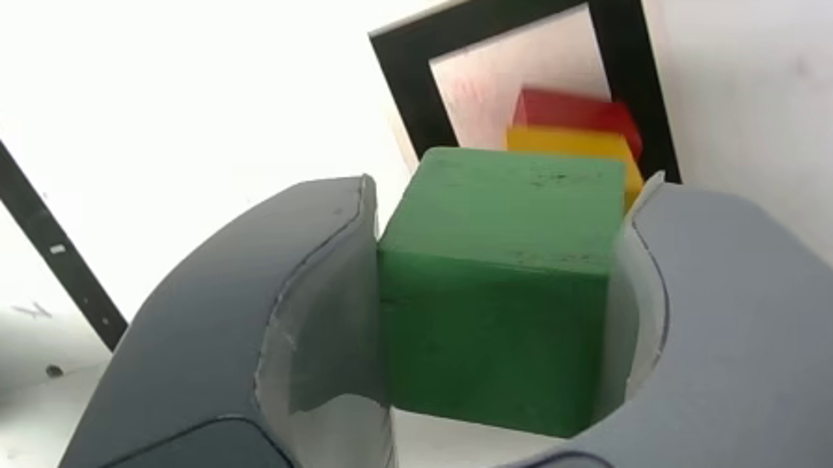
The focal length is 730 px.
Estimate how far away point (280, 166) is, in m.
0.311
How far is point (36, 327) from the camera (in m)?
0.375
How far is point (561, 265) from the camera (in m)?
0.107
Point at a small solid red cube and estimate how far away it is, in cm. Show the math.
Position in the image: (543, 107)
Edges: (518, 99), (638, 133)
Size in pixels = √((638 − 518)² + (133 − 99)²) = 125 px
Real size ≈ 4.6 cm
Distance from the camera = focal length × real size / size in pixels = 730 × 4.6 / 125 = 26.9 cm
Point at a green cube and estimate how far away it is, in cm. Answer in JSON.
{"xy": [532, 336], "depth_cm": 11.3}
